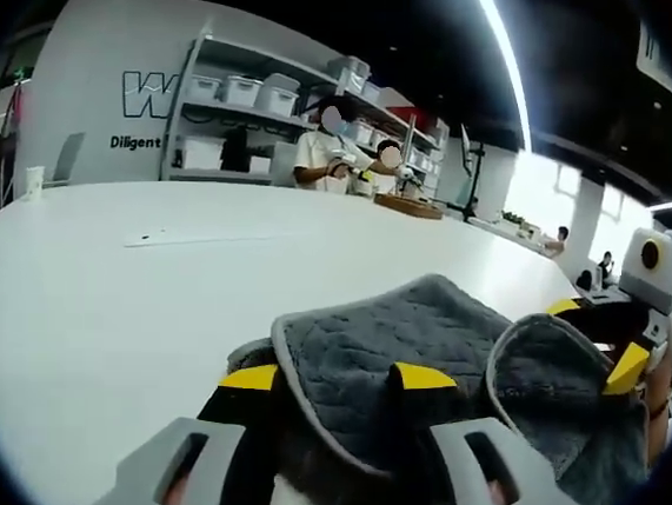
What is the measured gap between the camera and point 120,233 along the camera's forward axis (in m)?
0.24

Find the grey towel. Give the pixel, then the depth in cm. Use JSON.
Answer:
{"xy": [405, 339], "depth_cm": 16.2}

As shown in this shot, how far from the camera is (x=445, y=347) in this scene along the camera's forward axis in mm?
158

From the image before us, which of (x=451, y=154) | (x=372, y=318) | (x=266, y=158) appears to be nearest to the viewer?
(x=372, y=318)

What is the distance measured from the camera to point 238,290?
0.678ft

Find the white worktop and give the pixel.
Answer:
(106, 292)

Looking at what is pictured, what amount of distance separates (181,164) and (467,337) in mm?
2181

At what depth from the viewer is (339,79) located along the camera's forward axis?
7.028 ft

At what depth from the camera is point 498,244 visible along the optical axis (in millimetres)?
1002

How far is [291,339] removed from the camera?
13.1 cm

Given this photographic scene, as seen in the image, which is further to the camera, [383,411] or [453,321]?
[453,321]

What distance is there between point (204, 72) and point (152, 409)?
2.65 m

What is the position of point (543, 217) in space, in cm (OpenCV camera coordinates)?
(446.8, -78.3, 396.0)

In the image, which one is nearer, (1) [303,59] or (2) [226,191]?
(2) [226,191]

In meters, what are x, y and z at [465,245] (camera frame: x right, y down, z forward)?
(0.404, -0.023, 0.705)

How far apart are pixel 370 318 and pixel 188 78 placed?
6.585 ft

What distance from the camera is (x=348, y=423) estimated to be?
0.09 m

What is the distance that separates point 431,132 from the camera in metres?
4.20

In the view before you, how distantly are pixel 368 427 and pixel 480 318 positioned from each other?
16.3 cm
